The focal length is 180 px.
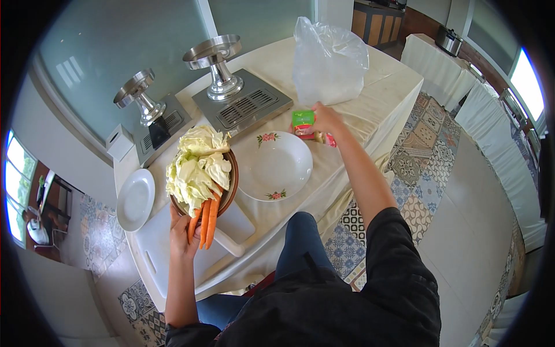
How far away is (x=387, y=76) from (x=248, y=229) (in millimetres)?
900

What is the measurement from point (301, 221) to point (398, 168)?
1035 millimetres

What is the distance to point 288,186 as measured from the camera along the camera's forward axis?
433 mm

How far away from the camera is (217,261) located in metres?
0.39

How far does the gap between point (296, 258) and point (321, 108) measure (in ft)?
1.52

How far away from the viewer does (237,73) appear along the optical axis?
2.116ft

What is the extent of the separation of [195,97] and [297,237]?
2.226ft

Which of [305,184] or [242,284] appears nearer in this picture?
[305,184]

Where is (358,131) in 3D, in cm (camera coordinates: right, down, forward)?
(24.3, -14.6, 50.1)

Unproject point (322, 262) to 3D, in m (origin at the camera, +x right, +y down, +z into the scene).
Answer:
(0.140, 0.275, 0.526)

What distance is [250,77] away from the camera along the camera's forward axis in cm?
61.2

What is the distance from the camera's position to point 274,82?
0.65m

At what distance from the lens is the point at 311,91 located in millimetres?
476

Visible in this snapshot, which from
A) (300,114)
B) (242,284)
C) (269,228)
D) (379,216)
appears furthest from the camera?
(242,284)

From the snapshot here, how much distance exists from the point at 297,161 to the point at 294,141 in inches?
2.49

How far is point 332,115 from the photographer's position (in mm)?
412

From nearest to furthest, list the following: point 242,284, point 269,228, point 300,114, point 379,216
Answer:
point 379,216
point 269,228
point 300,114
point 242,284

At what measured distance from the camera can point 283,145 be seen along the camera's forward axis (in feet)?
1.57

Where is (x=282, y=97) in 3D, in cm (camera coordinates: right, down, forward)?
(0.6, -26.4, 54.5)

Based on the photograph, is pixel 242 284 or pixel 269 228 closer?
pixel 269 228

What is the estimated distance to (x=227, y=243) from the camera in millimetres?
368

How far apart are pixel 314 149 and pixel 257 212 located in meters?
0.24
